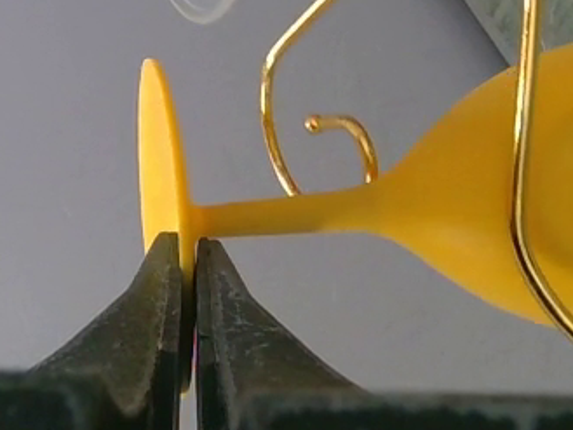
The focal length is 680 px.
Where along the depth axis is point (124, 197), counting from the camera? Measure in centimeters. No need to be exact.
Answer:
43 cm
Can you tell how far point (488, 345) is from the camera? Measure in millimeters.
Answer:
470 mm
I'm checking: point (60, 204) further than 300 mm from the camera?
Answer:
Yes
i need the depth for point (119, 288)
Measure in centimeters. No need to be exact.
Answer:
40 cm
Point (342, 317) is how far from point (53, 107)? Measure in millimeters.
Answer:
235 mm
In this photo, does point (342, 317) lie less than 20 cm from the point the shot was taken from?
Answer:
No
